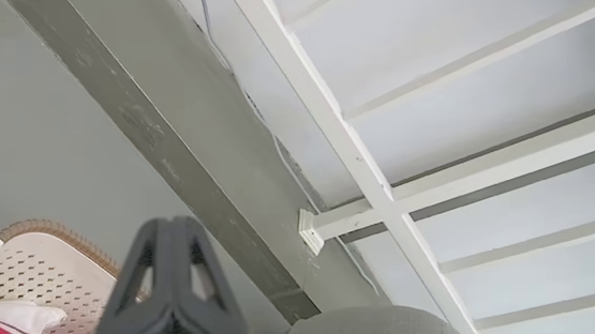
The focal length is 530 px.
What is the distance between the surface at column 450, row 16 and the surface at column 273, row 187, measured point to point in m? Reply in plain English. The estimated distance from the surface at column 273, row 187 to the surface at column 450, row 16 is 0.445 meters.
What is the distance between the surface at column 504, row 103 and the surface at column 418, row 258, measured point to point in m? Reply in plain English. The estimated distance from the surface at column 418, row 258 to the surface at column 504, row 103 is 0.354 meters.
What is the distance between the surface at column 213, row 65 and the surface at column 35, row 106, measured point to point in m? Reply in plain English. The estimated distance from the surface at column 35, row 106 to the surface at column 213, row 65 is 0.436 meters.
Which lies at the greater depth: the surface at column 35, row 106 or the surface at column 418, row 258? Reply in plain English. As for the surface at column 35, row 106 and the surface at column 418, row 258, the farther away is the surface at column 418, row 258.
